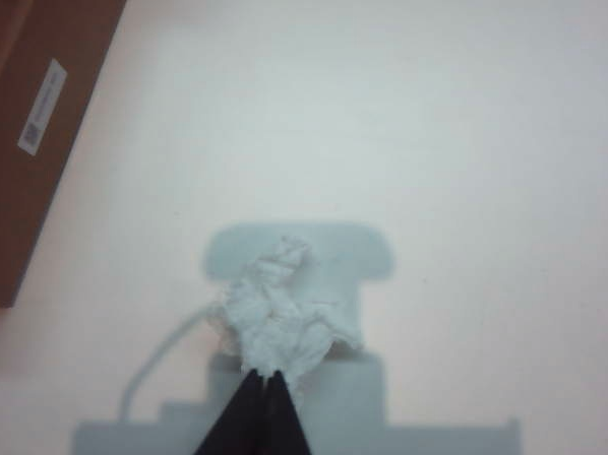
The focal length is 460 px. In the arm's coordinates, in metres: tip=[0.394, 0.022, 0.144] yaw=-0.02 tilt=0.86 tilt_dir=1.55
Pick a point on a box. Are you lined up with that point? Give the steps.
Box: at (35, 119)
Spot straight below the gripper: (287, 373)
Offset right in the picture ≈ -0.111 m
Offset up in the picture ≈ 0.101 m
Picture right, in the arm's axes = (cos(yaw), sin(yaw)) = (cos(-0.02), sin(-0.02)) = (1.000, -0.020)
Picture up, in the arm's axes = (-sin(yaw), cos(yaw)) = (0.020, 1.000)
Move = offset right × picture right + offset up × picture up = -0.111 × (1.000, -0.020) + 0.101 × (0.020, 1.000) = (-0.109, 0.103) m
New position = tip + move = (0.394, 0.022) + (-0.109, 0.103) = (0.285, 0.125) m
Length of the move = √((-0.109)² + 0.103²) = 0.150 m
Lined up (within 0.02 m)? 0.150 ≥ 0.02, so no
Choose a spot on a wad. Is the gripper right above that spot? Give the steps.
Wad: at (278, 318)
Spot straight below the gripper: (287, 373)
Offset right in the picture ≈ -0.004 m
Offset up in the picture ≈ 0.022 m
Picture right, in the arm's axes = (cos(yaw), sin(yaw)) = (cos(-0.02), sin(-0.02)) = (1.000, -0.020)
Picture up, in the arm's axes = (-sin(yaw), cos(yaw)) = (0.020, 1.000)
Move = offset right × picture right + offset up × picture up = -0.004 × (1.000, -0.020) + 0.022 × (0.020, 1.000) = (-0.004, 0.022) m
New position = tip + move = (0.394, 0.022) + (-0.004, 0.022) = (0.390, 0.044) m
Length of the move = √((-0.004)² + 0.022²) = 0.022 m
Lined up (within 0.02 m)? 0.022 ≥ 0.02, so no
